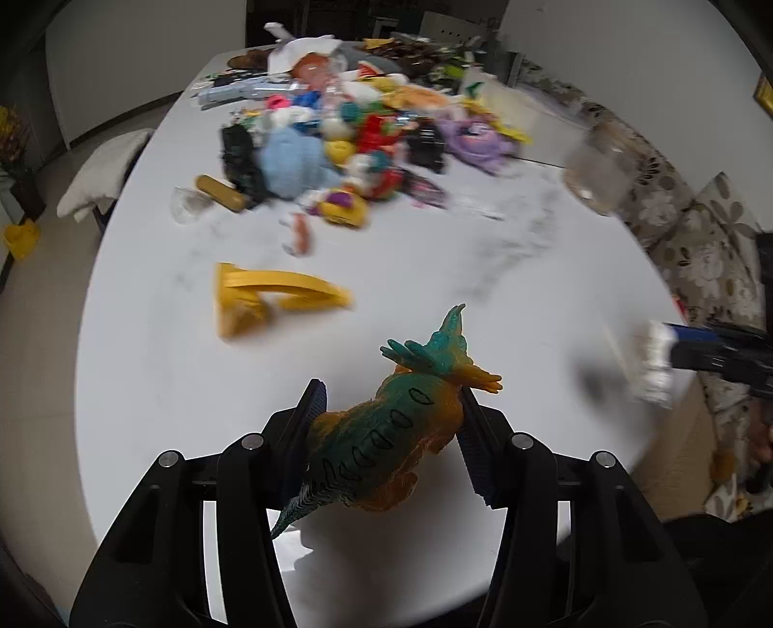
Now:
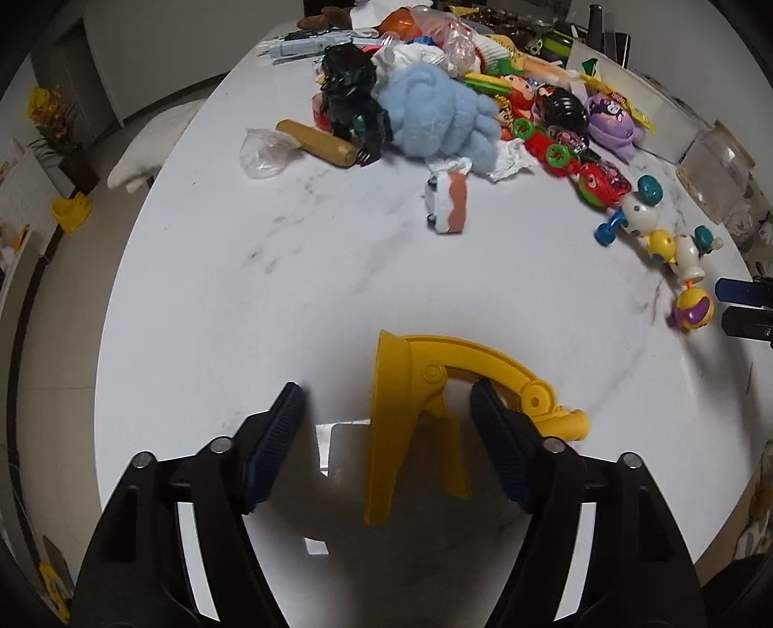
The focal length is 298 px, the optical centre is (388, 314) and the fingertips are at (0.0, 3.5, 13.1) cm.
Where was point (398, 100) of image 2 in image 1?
[271, 158]
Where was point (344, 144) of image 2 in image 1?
[238, 195]
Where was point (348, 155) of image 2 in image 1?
[241, 203]
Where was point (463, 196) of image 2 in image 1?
[305, 231]
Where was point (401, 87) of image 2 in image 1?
[271, 148]
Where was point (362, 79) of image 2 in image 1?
[243, 152]
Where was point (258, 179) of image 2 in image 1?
[182, 223]
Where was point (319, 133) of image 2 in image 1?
[224, 186]
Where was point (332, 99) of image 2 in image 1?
[228, 165]
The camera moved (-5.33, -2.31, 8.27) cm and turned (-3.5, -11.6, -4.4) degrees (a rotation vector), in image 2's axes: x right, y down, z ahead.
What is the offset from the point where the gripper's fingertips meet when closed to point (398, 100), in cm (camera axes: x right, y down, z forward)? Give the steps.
In image 1: (271, 158)
Lens distortion: too large to triangulate
Depth by eye ≈ 15.2 cm
Right of the camera ≈ 0.6 cm
Down from the camera ≈ -13.4 cm
Offset = (right, down, depth) − fingertips = (0.6, -13.4, 15.2) − (0.0, 3.5, 13.1) = (0.6, -16.9, 2.1) cm
Is that point where the fingertips would close? no
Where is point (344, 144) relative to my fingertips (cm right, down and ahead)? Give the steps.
In image 1: (238, 195)
Lens distortion: too large to triangulate
Depth by eye ≈ 17.5 cm
Right of the camera ≈ -3.0 cm
Down from the camera ≈ -11.4 cm
Offset = (right, down, depth) − fingertips = (-3.0, -11.4, 17.5) − (0.0, 3.5, 13.1) = (-3.0, -14.9, 4.4) cm
Is that point where the fingertips would close? no
